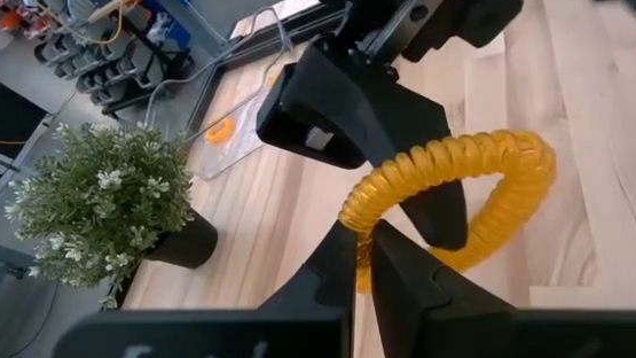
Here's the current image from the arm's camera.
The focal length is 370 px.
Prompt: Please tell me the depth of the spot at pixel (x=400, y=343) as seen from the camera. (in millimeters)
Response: About 73 millimeters.

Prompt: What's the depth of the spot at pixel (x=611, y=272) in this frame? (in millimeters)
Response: About 259 millimeters.

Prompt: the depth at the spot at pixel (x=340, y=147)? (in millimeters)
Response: About 182 millimeters.

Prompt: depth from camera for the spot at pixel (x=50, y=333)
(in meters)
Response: About 2.120 meters.

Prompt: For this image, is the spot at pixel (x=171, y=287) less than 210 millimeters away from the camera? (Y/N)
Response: N.

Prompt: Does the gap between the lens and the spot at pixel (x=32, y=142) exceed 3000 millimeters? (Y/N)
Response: Y.

